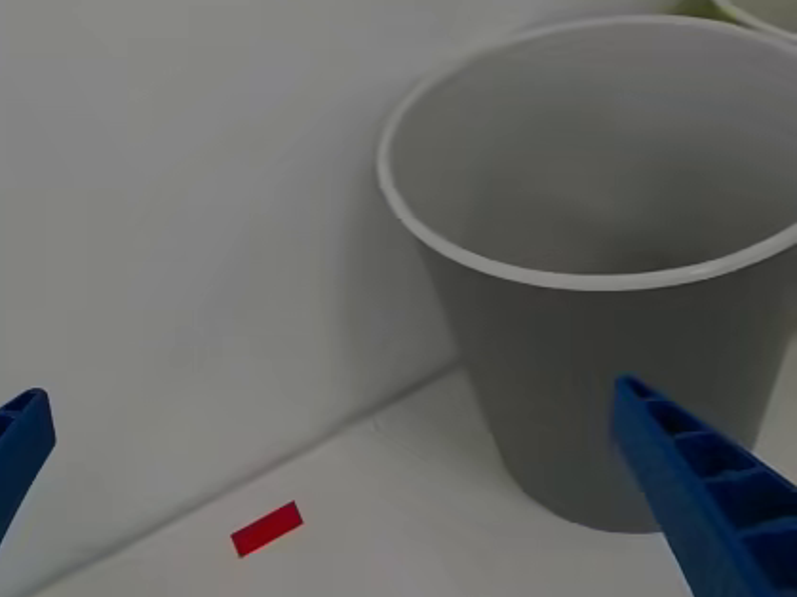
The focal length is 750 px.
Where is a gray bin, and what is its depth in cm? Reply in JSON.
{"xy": [617, 343], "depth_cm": 30.0}
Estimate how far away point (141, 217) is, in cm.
39.0
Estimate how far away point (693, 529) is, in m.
0.105
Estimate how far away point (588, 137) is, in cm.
45.0
